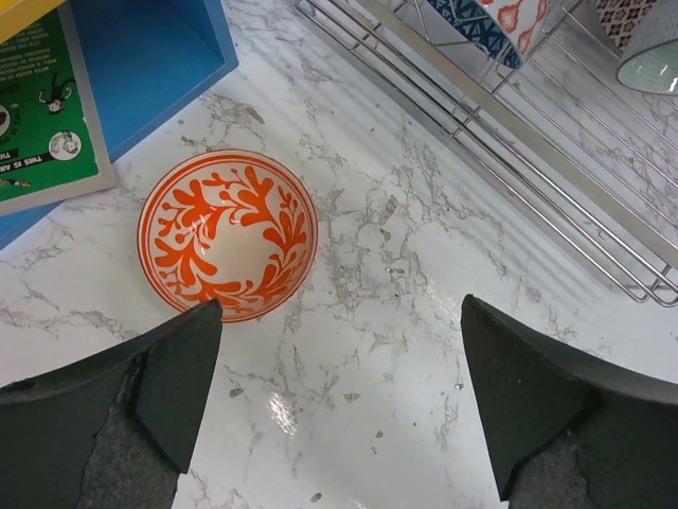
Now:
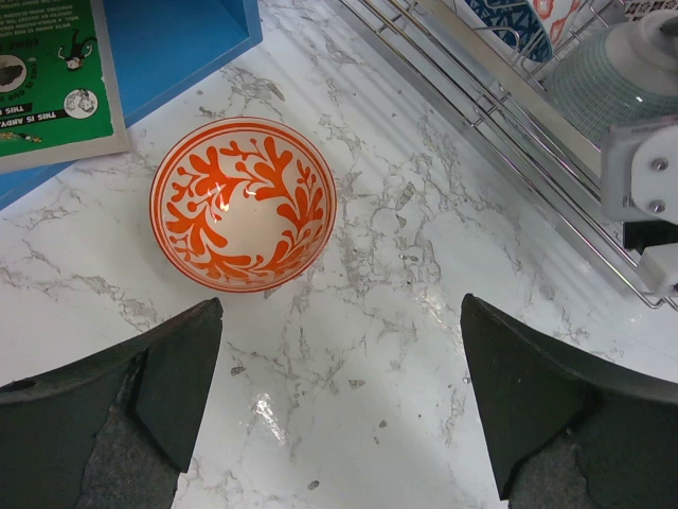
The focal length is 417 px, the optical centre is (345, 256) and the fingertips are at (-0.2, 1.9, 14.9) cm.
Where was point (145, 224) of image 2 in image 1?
[136, 259]
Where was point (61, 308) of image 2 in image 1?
[63, 344]
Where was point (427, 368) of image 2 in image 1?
[419, 377]
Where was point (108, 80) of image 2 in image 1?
[90, 119]
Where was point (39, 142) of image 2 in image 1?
[28, 187]
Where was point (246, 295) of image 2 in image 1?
[237, 324]
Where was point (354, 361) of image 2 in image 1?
[348, 375]
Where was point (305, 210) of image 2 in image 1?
[290, 233]
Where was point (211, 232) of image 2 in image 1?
[200, 262]
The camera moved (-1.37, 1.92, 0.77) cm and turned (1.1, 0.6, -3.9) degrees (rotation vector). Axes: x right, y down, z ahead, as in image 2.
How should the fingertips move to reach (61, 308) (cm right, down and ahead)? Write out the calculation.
Match in image 1: (63, 344)
Lens distortion: small
With the camera's turn undone = (63, 344) rotated by (-1.1, -0.6, 3.9) degrees = (50, 333)
Shift in y = 333 − 308 = 25 px
Pixels from centre = 333 − 256 = 77 px
Depth = (focal length × move down − pixels from centre × move ahead) ÷ shift = (417 × 1.92 − 77 × 0.77) ÷ 25 = (800.64 − 59.29) ÷ 25 = 741.35 ÷ 25 = 29.7 cm
Right of the camera ≈ -20.5 cm
Down from the camera ≈ 3.8 cm
From the fingertips = (right, down, depth) − fingertips = (-20.5, 3.8, 29.7) − (-0.2, 1.9, 14.9) = (-20.3, 1.9, 14.8) cm
Between the fingers? no
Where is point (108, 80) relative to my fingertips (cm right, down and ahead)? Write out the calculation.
Match in image 1: (90, 119)
Lens distortion: small
With the camera's turn undone = (90, 119) rotated by (-1.1, -0.6, 3.9) degrees = (95, 110)
Shift in y = 110 − 80 = 30 px
Pixels from centre = 110 − 256 = -146 px
Depth = (focal length × move down − pixels from centre × move ahead) ÷ shift = (417 × 1.92 − (-146) × 0.77) ÷ 30 = (800.64 − (-112.42)) ÷ 30 = 913.06 ÷ 30 = 30.4 cm
Right of the camera ≈ -17.5 cm
Down from the camera ≈ -13.0 cm
From the fingertips = (right, down, depth) − fingertips = (-17.5, -13.0, 30.4) − (-0.2, 1.9, 14.9) = (-17.3, -14.9, 15.5) cm
Between the fingers? no
